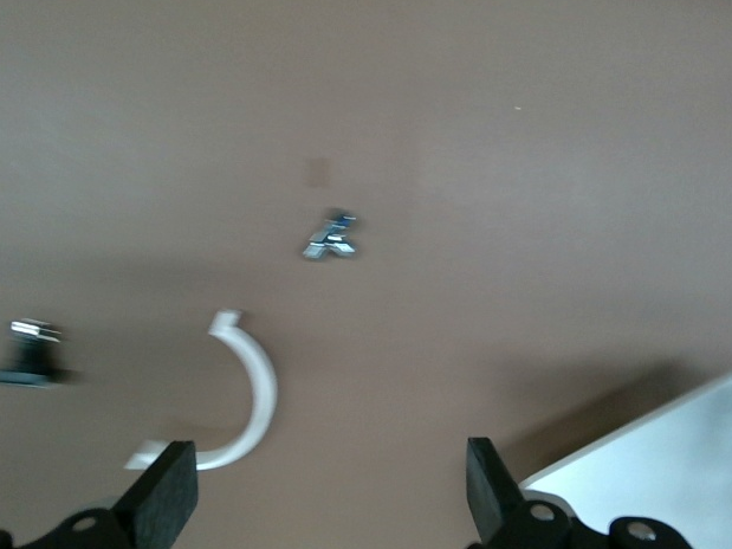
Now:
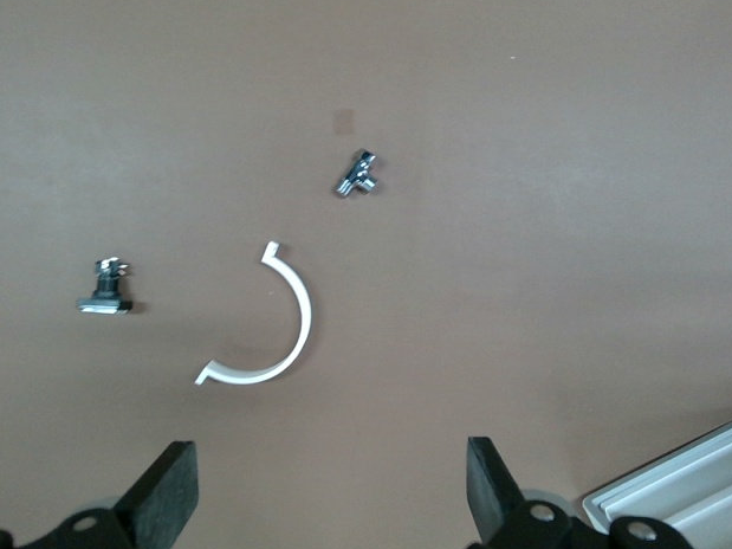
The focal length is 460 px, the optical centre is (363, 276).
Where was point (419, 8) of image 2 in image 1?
[410, 44]
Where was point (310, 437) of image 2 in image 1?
[268, 524]
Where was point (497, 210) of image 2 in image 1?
[489, 280]
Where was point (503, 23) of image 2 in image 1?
[506, 66]
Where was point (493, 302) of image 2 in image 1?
[479, 382]
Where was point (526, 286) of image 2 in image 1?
[517, 366]
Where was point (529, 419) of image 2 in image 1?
hidden
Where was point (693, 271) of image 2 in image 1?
[699, 353]
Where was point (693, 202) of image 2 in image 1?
[704, 279]
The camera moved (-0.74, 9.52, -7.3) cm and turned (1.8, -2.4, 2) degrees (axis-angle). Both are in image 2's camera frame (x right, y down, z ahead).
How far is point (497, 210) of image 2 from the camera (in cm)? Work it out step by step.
In image 1: (489, 280)
Lens distortion: small
With the camera's turn undone = (489, 280) rotated by (-1.8, 2.4, -2) degrees = (510, 290)
Shift in y = 290 − 210 = 80 px
Pixels from centre = 290 − 276 = 14 px
Depth = (focal length × move down − pixels from centre × move ahead) ÷ shift = (460 × 9.52 − 14 × (-7.3)) ÷ 80 = (4379.2 − (-102.2)) ÷ 80 = 4481.4 ÷ 80 = 56.0 cm
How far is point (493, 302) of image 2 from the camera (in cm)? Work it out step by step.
In image 1: (479, 382)
Lens distortion: small
With the camera's turn undone = (479, 382) rotated by (-1.8, 2.4, -2) degrees = (505, 394)
Shift in y = 394 − 302 = 92 px
Pixels from centre = 394 − 276 = 118 px
Depth = (focal length × move down − pixels from centre × move ahead) ÷ shift = (460 × 9.52 − 118 × (-7.3)) ÷ 92 = (4379.2 − (-861.4)) ÷ 92 = 5240.6 ÷ 92 = 57.0 cm
